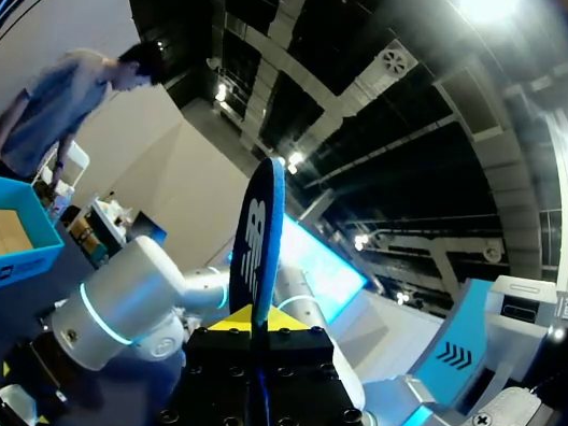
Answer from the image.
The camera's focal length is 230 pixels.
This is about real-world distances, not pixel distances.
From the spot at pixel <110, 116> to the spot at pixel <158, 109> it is 57.2 cm.
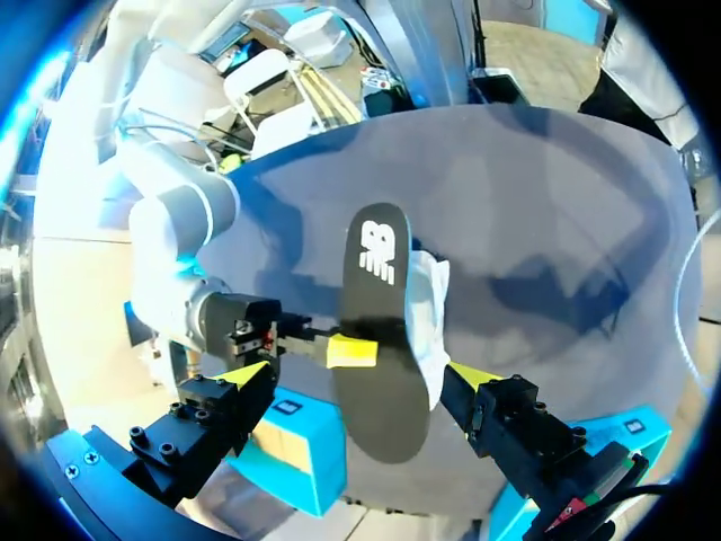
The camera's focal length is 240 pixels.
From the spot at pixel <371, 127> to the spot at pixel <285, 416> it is 64.2 cm.
